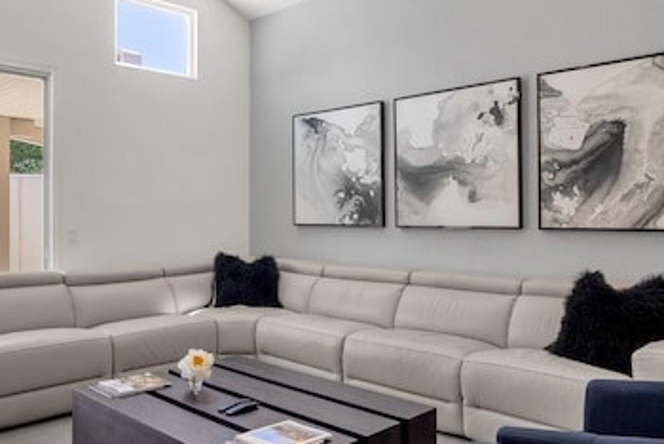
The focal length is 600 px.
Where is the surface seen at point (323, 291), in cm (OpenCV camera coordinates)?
(-8, 57, 495)

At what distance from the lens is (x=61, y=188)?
4.76m

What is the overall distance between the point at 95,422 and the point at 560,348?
243 centimetres

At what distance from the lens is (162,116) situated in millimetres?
5443

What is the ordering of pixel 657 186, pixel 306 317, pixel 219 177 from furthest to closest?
1. pixel 219 177
2. pixel 306 317
3. pixel 657 186

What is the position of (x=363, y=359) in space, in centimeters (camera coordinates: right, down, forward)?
(19, 89, 392)

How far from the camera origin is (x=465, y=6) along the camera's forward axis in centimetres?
446

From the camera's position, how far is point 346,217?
525cm

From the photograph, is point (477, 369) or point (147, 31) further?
point (147, 31)

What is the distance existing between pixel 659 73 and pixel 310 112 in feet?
9.45

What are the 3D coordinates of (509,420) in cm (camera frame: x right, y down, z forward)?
(92, 104, 323)

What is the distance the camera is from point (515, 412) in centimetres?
320

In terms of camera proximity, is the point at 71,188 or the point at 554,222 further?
the point at 71,188

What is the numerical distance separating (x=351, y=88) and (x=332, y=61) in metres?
0.34

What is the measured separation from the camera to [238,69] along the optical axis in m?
6.05

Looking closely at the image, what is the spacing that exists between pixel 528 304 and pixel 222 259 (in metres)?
2.65

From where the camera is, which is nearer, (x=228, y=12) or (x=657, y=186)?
(x=657, y=186)

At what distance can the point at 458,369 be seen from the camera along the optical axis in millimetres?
3460

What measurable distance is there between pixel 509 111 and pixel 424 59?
87 cm

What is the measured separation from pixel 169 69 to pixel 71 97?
106 cm

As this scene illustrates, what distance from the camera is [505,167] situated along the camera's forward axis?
4255 millimetres

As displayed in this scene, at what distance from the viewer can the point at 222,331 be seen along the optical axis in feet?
15.1

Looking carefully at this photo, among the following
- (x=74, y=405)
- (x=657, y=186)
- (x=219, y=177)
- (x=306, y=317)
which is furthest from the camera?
(x=219, y=177)
